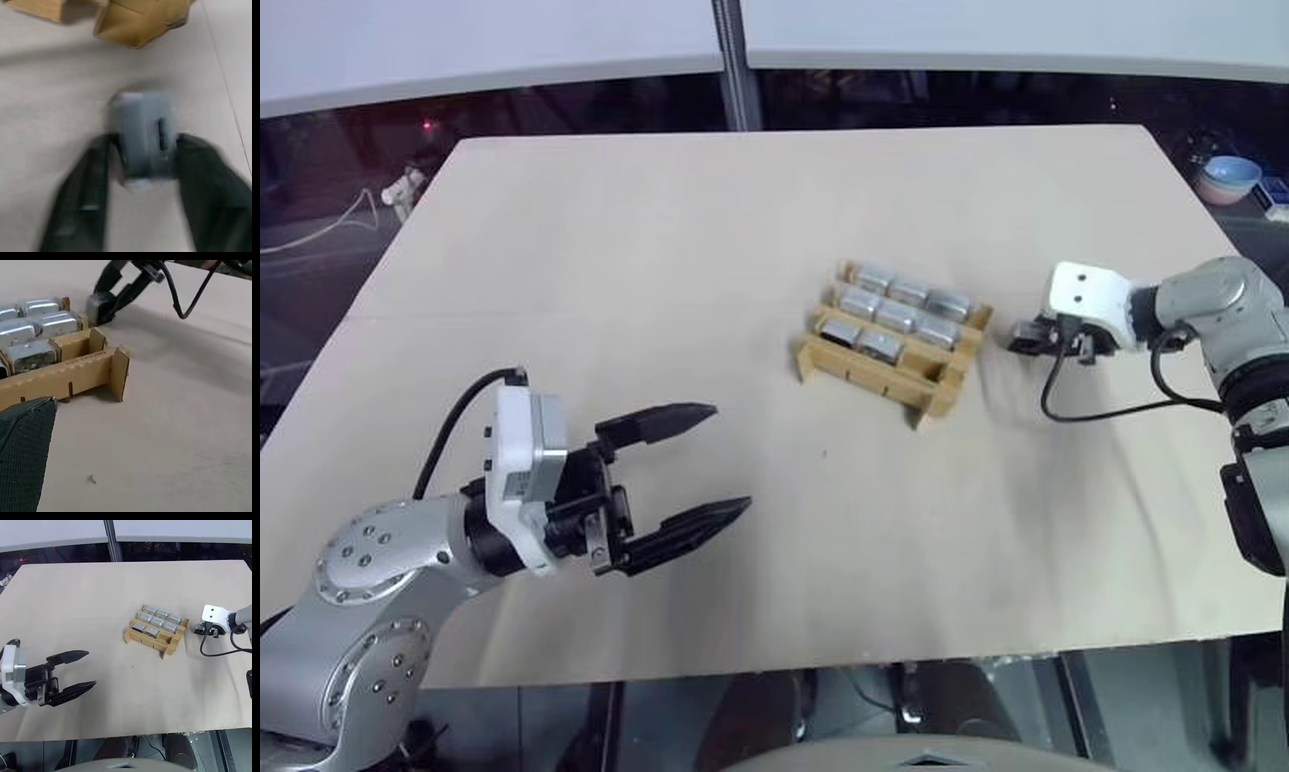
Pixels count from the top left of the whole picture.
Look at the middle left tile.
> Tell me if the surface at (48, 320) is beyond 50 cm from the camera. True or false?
False.
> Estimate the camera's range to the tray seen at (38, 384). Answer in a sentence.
In camera coordinates, the tray seen at (38, 384) has a depth of 27.9 cm.
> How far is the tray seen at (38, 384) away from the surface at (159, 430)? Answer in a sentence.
Measured in 3D, the distance from the tray seen at (38, 384) to the surface at (159, 430) is 10.9 cm.
